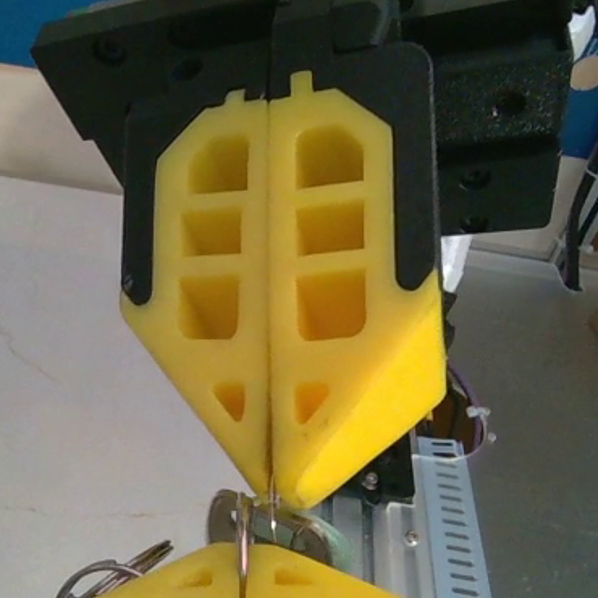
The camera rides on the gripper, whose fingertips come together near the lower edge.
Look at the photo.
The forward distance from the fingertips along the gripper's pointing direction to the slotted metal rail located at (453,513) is 31 centimeters.
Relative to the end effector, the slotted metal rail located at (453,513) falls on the right.
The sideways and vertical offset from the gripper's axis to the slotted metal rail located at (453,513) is 16 centimeters right and 25 centimeters down.
